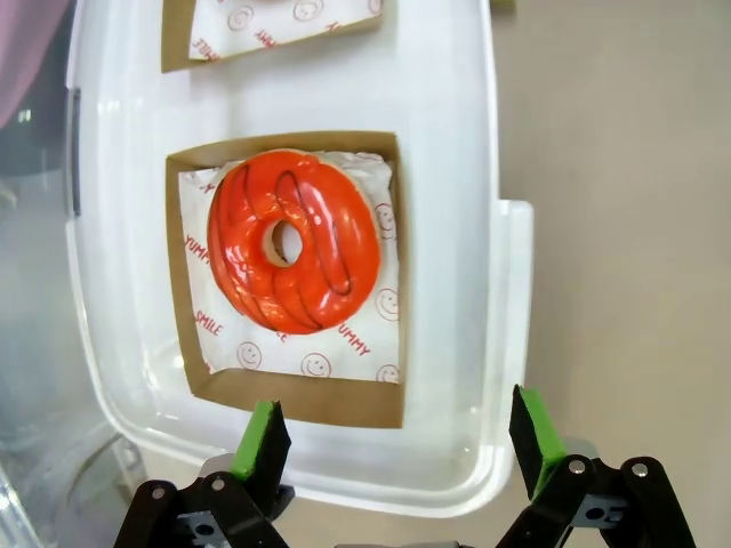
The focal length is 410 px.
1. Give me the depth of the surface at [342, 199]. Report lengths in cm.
around 18.0 cm
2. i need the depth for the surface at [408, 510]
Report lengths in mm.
around 225 mm
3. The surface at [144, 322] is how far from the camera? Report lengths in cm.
around 27.3 cm
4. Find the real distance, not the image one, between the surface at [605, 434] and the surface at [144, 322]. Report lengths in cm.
around 32.1 cm
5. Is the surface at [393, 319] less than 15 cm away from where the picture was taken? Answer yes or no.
no
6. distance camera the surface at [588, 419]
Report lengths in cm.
around 21.2 cm
